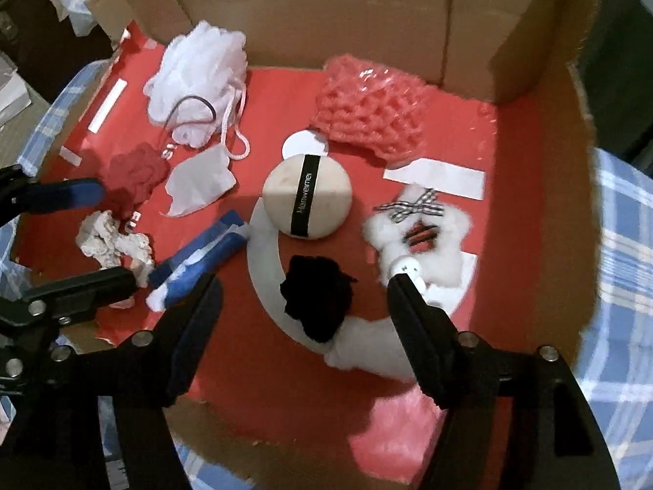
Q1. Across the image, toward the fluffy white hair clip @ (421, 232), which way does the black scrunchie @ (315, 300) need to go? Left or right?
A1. Right.

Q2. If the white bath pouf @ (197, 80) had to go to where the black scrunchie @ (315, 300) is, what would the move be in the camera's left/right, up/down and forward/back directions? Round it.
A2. Right 0.07 metres / down 0.12 metres / back 0.05 metres.

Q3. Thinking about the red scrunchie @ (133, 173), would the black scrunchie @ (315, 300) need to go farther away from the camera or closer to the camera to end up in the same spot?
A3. Farther.

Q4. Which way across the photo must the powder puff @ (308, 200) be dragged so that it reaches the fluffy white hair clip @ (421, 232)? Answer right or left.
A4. Right.

